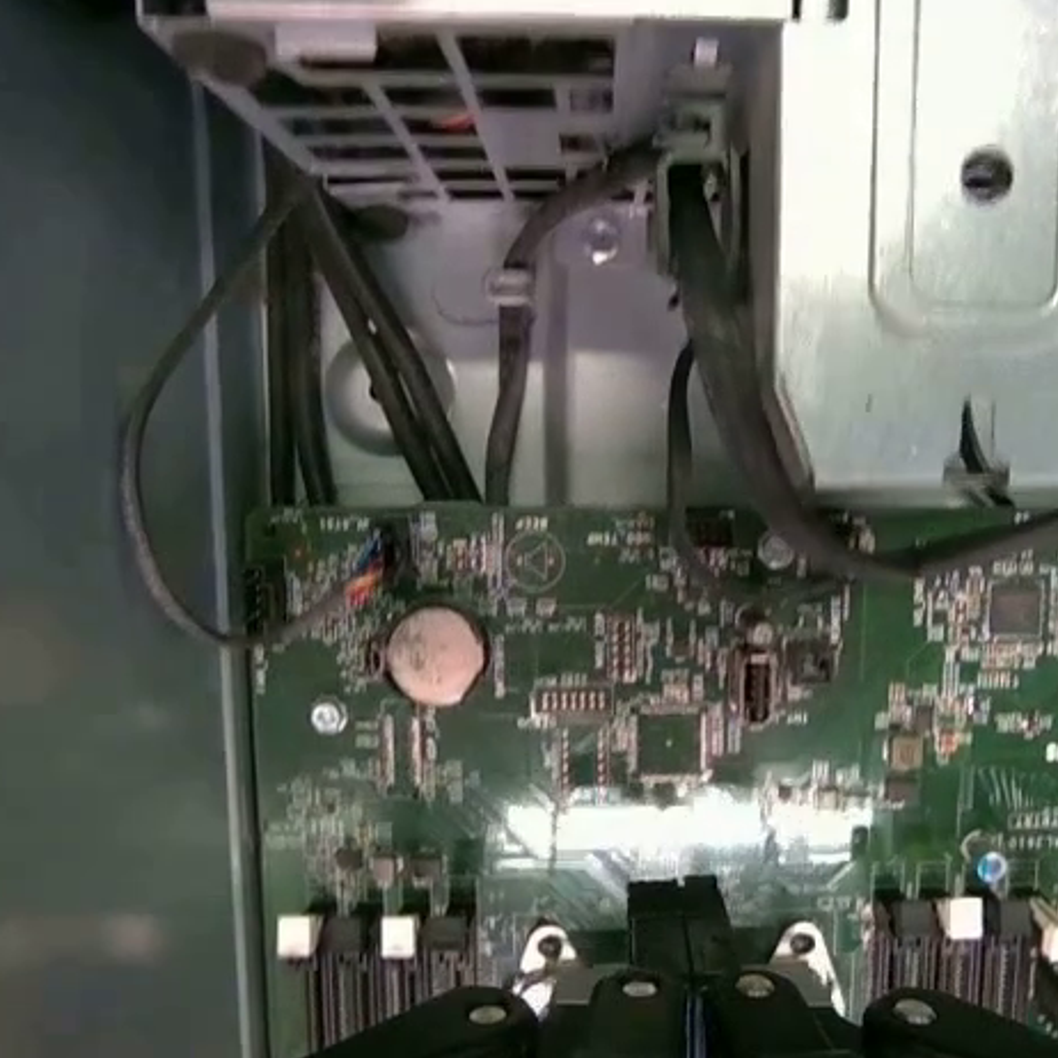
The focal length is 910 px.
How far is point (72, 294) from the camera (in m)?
0.132
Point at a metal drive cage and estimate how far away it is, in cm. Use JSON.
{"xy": [974, 211], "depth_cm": 10.4}
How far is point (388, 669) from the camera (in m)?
0.186
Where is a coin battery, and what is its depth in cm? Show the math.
Pixel: (436, 651)
Edge pixels: (401, 621), (471, 691)
Span in the image = sqrt((471 - 401)^2 + (691 - 621)^2) = 99 px
Physical span: about 2.0 cm
Distance from the camera = focal length * physical span / span in the image = 910 * 2.0 / 99 = 18.4 cm
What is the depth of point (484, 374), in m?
0.202
